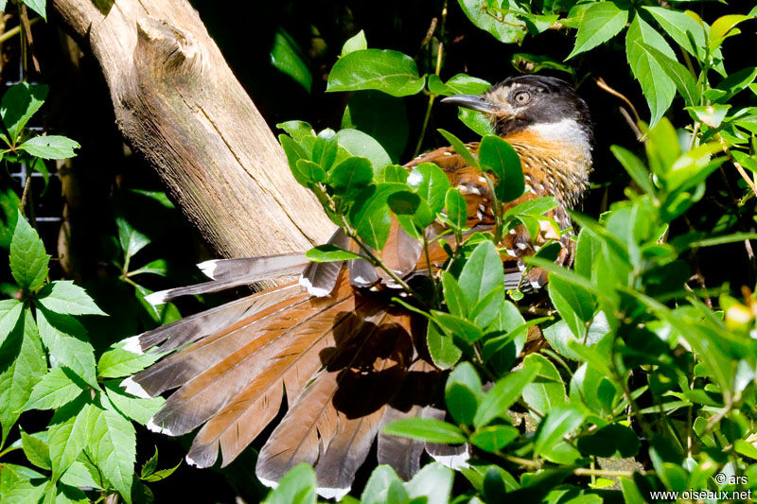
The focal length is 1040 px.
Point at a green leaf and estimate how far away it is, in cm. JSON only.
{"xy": [650, 66], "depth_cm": 56.5}
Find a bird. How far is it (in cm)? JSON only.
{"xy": [353, 317], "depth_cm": 53.9}
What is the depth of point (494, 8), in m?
0.65
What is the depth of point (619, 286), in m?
0.36
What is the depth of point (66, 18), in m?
0.65
